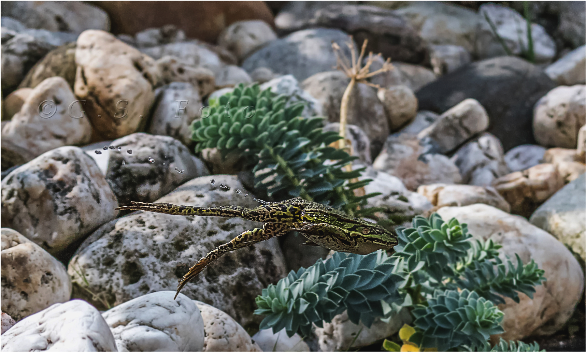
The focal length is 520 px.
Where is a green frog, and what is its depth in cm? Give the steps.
Pixel: (280, 223)
Edges: (116, 209), (395, 235)
Apparent size = sqrt((395 - 116)**2 + (235 - 209)**2) = 280 px
Actual size ~ 14.5 cm
Distance from the camera = focal length * actual size / apparent size = 520 * 14.5 / 280 = 26.9 cm
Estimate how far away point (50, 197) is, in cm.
33.9
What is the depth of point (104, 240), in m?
0.322
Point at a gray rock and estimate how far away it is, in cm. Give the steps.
Pixel: (177, 250)
Edges: (69, 263), (279, 249)
Apparent size = sqrt((279 - 69)**2 + (263 - 249)**2) = 210 px
Actual size ~ 13.3 cm
Distance from the camera = focal length * actual size / apparent size = 520 * 13.3 / 210 = 32.9 cm
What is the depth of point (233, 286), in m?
0.361
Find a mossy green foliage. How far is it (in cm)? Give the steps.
Pixel: (279, 147)
Edges: (211, 105), (365, 198)
Apparent size = sqrt((365 - 211)**2 + (198 - 105)**2) = 180 px
Actual size ~ 13.4 cm
Distance from the camera = focal length * actual size / apparent size = 520 * 13.4 / 180 = 38.7 cm
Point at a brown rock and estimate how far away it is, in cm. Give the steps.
Pixel: (113, 84)
Edges: (96, 31), (127, 133)
Apparent size = sqrt((127 - 96)**2 + (133 - 31)**2) = 107 px
Actual size ~ 7.5 cm
Distance from the camera = focal length * actual size / apparent size = 520 * 7.5 / 107 = 36.4 cm
